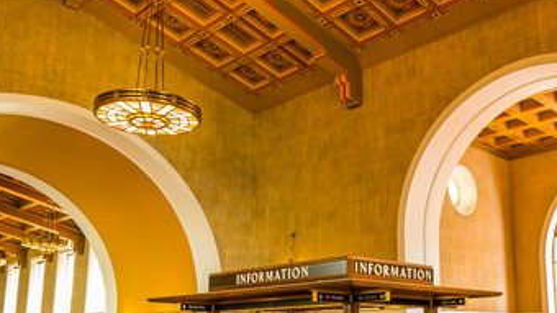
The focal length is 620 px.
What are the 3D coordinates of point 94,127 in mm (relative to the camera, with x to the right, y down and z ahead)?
(-3876, -590, 14139)

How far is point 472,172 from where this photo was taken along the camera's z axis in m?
17.1

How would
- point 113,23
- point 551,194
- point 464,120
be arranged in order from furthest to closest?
1. point 551,194
2. point 113,23
3. point 464,120

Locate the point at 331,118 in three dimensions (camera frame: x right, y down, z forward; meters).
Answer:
(1.30, -0.87, 14.64)

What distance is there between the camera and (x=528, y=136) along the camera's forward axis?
16739mm

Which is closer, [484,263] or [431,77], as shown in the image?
[431,77]

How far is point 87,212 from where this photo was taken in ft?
56.9

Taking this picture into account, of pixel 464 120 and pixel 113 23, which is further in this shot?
pixel 113 23

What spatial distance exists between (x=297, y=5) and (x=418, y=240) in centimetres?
544

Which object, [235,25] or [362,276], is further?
[235,25]

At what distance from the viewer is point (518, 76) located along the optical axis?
11.1 metres

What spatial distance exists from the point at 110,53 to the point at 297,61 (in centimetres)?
410

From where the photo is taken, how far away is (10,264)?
3188 cm

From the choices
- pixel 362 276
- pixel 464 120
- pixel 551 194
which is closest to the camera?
pixel 362 276

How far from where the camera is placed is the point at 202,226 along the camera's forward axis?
15.1 metres

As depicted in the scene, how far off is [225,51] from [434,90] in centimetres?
524

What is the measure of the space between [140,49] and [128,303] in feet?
23.7

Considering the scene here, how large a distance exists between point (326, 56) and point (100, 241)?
8.61 metres

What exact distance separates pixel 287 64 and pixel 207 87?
2.30 m

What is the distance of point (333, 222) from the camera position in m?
14.0

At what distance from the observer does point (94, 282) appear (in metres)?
24.8

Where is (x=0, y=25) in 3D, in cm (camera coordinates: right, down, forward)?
(-527, -249, 1316)

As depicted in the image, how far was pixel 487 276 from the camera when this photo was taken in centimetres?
1669
